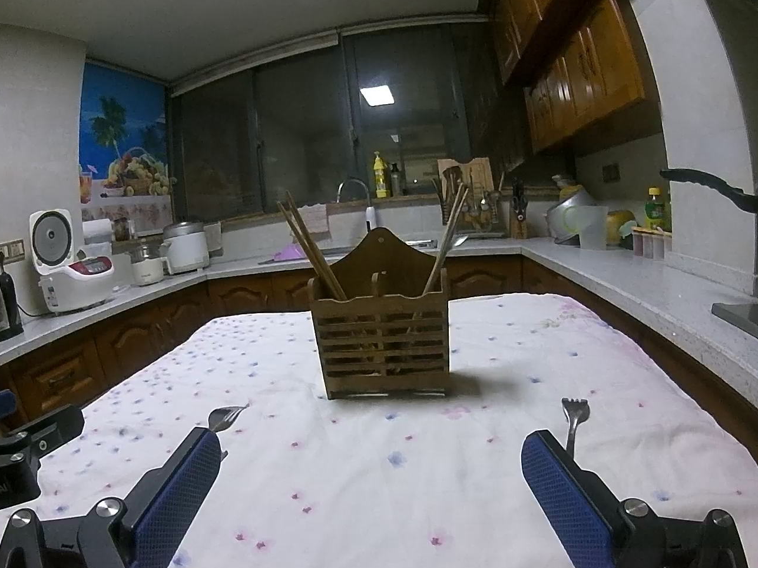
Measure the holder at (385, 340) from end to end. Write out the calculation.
Real span ~ 19.2 cm
Opposite edges: (376, 228), (383, 393)
Apparent span = sqrt((383 - 376)**2 + (393 - 228)**2) = 165 px
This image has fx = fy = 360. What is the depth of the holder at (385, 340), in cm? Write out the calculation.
Depth = focal length * real span / apparent span = 360 * 19.2 / 165 = 41.9 cm
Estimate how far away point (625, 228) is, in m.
1.08
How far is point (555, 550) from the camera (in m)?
0.17
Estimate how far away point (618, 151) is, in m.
1.23
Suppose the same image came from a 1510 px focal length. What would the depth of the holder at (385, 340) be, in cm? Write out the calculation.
Depth = focal length * real span / apparent span = 1510 * 19.2 / 165 = 175.7 cm
